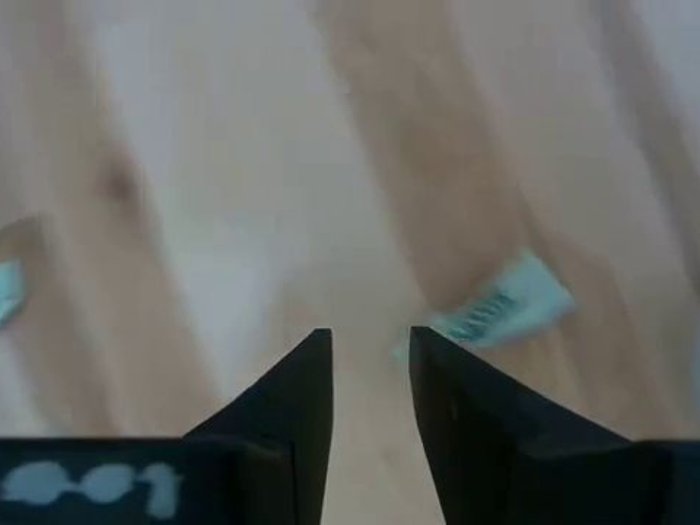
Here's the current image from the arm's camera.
Where is the packet at (499, 309) left-right relative to the gripper fingers, and how far?

2.0 inches right.

How much further along its pointing direction must the tool tip go to reach the level of the packet at (499, 309)?

2.4 inches.

